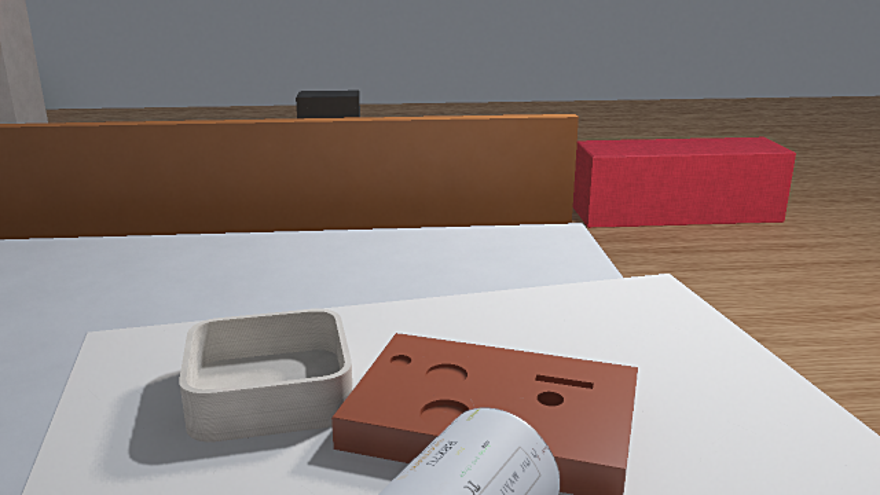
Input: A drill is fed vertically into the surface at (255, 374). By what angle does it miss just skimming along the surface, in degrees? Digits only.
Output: 90
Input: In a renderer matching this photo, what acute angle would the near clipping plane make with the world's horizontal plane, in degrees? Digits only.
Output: 69
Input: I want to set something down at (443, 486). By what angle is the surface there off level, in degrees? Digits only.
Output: 7
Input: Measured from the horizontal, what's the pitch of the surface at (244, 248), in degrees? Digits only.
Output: 0
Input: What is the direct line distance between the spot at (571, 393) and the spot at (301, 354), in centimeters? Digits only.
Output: 23
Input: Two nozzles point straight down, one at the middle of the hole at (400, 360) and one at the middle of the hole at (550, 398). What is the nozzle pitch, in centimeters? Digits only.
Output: 12
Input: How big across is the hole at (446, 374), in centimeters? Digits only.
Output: 3
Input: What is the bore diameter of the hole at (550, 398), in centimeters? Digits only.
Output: 2
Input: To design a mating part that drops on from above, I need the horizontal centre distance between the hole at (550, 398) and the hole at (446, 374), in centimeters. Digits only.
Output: 8
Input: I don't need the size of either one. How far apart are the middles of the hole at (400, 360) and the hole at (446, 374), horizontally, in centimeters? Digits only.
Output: 4
